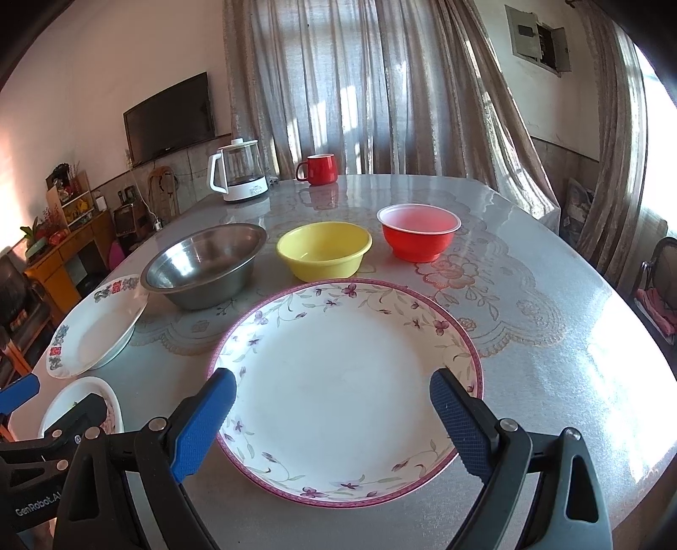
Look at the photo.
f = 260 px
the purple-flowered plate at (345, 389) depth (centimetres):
19.1
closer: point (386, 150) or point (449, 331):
point (449, 331)
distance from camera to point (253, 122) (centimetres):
153.2
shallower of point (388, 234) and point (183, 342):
point (183, 342)
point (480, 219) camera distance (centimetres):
45.5
